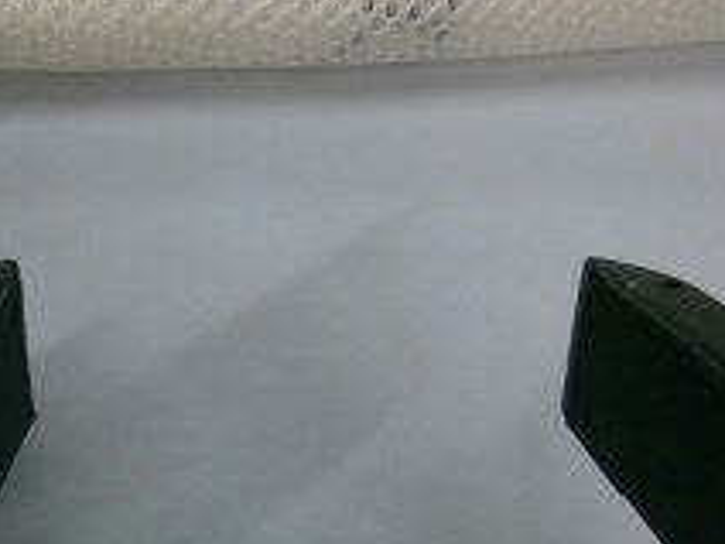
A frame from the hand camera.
Of the spot at pixel [107, 230] and the spot at pixel [463, 203], the one in front from the camera's view is the spot at pixel [107, 230].
Going straight from the spot at pixel [463, 203] to the spot at pixel [234, 460] covers 8.2 cm.
Checking the spot at pixel [46, 217] against the spot at pixel [685, 323], the farther from the camera turns out to be the spot at pixel [46, 217].
The photo places the spot at pixel [234, 460] at a depth of 13.1 cm.
Taking the spot at pixel [709, 538] as the reference, the spot at pixel [695, 49] is farther away by 14.7 cm.
The straight-line distance between the spot at pixel [709, 538] and the spot at pixel [107, 230] is 10.9 cm.
